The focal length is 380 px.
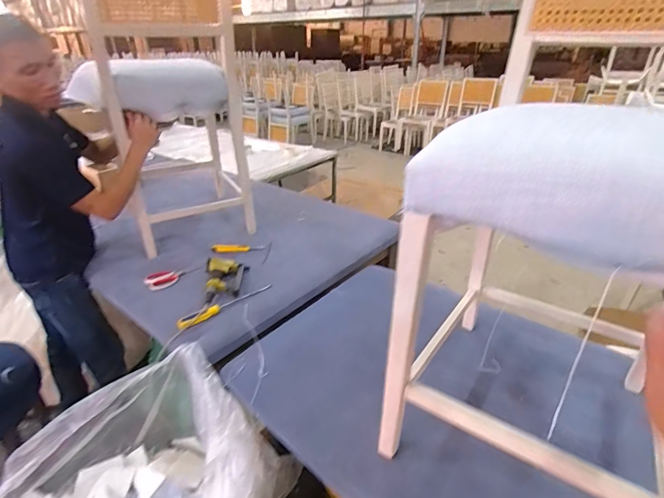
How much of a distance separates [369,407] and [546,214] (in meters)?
0.619

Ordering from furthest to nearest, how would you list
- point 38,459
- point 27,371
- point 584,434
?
point 27,371, point 38,459, point 584,434

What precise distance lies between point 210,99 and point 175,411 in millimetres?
1139

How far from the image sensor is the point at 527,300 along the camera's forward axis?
102.7 centimetres

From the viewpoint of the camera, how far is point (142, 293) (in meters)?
1.285

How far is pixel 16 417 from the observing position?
3.928 feet

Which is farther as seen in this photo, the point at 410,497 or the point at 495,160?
the point at 410,497

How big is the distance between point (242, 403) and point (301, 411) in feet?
0.524

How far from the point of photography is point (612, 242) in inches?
16.55

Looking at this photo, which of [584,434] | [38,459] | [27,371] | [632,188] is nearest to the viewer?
[632,188]

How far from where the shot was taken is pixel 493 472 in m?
0.747

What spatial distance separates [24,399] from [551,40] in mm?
1696

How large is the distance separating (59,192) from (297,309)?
3.287ft

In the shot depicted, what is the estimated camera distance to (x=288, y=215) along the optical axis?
6.123 feet

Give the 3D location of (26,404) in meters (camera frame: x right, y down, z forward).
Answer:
(-0.959, 0.488, 1.203)

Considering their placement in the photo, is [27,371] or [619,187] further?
[27,371]

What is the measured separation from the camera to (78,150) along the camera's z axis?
1.468 m

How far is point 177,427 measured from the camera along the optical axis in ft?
4.197

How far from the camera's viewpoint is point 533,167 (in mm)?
439

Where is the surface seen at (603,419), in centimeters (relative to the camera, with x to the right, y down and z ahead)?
(61.6, 38.8, 87.0)

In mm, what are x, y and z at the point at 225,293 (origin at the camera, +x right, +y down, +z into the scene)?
(-338, 142, 1217)

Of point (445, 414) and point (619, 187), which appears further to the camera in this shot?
point (445, 414)

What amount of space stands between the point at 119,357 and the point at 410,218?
4.567 feet
